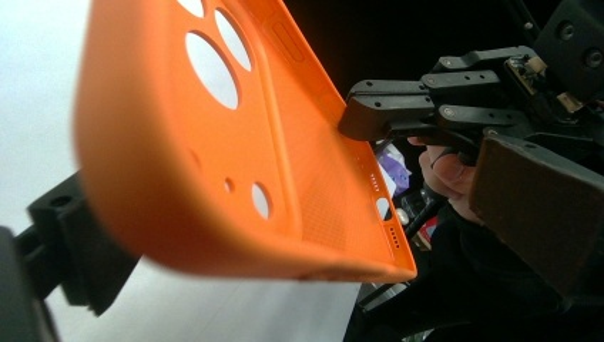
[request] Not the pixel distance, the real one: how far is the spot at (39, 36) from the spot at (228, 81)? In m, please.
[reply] The distance is about 0.164 metres.
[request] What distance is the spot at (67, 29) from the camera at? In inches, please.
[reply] I'd estimate 9.2 inches.
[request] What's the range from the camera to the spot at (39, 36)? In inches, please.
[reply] Maybe 8.4 inches.
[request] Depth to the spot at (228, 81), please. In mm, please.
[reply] Looks like 343 millimetres.
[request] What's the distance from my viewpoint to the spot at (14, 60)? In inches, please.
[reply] It's roughly 7.7 inches from the lens.
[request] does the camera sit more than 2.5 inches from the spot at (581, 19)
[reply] yep
